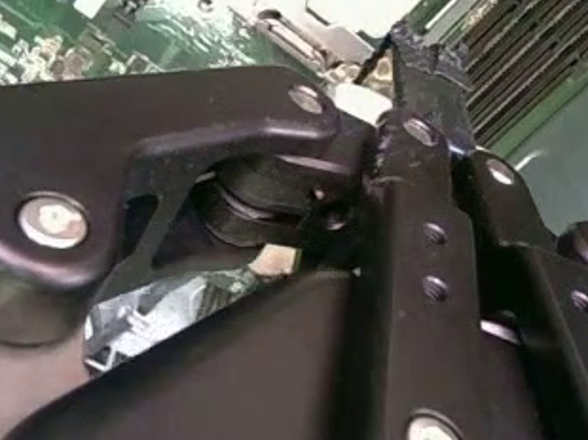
Q1. Which one is closer up, the surface at <408, 186> or the surface at <148, 44>?
A1. the surface at <408, 186>

Q2. Of the surface at <6, 109> and the surface at <219, 226>, which has the smaller depth?
A2. the surface at <6, 109>

Q3. What is the depth value of the surface at <532, 406>?
A3. ~84 mm

Q4. Give me the depth of the surface at <107, 192>.
A4. ~78 mm

Q5. what depth is the surface at <533, 330> at
A5. ~90 mm

Q6. Now find how far the surface at <6, 109> is from the surface at <533, 330>.
A6. ~65 mm

Q7. distance from the surface at <532, 406> to the surface at <408, 186>?
A7. ~32 mm

